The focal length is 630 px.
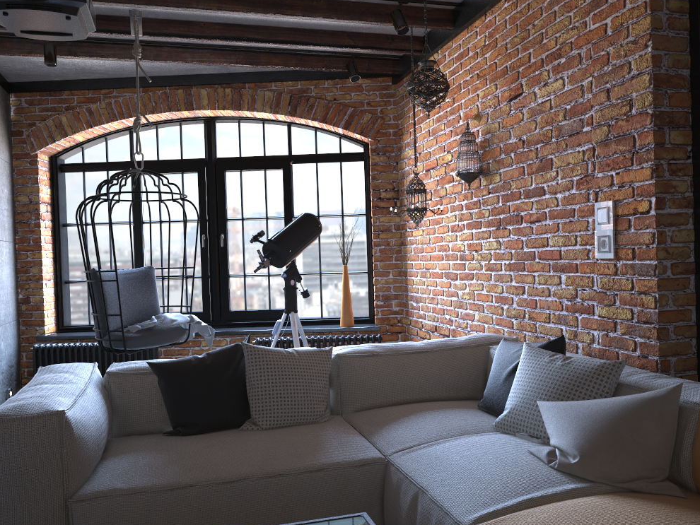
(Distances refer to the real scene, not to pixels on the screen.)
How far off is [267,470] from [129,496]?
0.47m

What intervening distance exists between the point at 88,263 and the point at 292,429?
1.94 m

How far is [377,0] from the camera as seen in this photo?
3.96 m

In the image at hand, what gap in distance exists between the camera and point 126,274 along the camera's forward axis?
418cm

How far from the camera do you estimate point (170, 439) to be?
8.46 ft

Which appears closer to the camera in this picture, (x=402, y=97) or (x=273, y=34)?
(x=273, y=34)

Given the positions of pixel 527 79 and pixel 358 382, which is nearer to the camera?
pixel 358 382

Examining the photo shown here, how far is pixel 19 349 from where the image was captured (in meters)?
5.45

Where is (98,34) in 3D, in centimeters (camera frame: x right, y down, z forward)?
(-162, -147, 405)

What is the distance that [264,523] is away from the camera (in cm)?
220

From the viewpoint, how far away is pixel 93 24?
9.40 ft

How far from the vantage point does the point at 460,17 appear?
4.04m

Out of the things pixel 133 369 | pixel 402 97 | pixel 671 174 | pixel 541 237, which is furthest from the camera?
pixel 402 97

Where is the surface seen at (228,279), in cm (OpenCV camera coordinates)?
(-111, 15, 568)

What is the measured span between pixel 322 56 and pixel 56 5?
263 centimetres

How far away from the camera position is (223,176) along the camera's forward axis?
568 centimetres

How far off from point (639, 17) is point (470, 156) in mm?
1398

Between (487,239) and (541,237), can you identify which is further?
(487,239)

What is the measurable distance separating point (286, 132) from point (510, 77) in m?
40.8

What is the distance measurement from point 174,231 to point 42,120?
1490 inches

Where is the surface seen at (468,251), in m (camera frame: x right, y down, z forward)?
(0.78, -0.07, 4.16)

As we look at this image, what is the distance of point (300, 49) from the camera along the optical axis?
190 inches

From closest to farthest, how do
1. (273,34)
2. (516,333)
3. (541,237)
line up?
(541,237) → (516,333) → (273,34)
